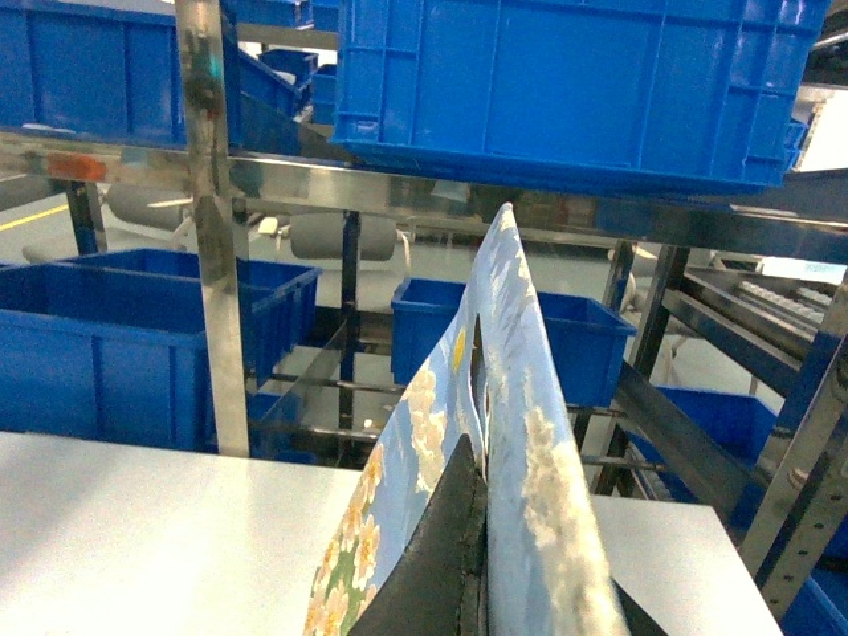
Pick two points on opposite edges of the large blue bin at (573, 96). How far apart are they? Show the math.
Actual size: about 39.1 cm
Edge pixels: (339, 96), (794, 96)
Size in the image = 794 - 339 = 455 px
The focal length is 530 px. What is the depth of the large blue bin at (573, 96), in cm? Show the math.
Depth = focal length * actual size / size in the image = 530 * 39.1 / 455 = 45.5 cm
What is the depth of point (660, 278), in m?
1.14
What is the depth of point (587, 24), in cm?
43.7
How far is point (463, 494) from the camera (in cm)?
7.9
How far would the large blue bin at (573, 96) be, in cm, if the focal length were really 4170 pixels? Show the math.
Depth = focal length * actual size / size in the image = 4170 * 39.1 / 455 = 358.3 cm
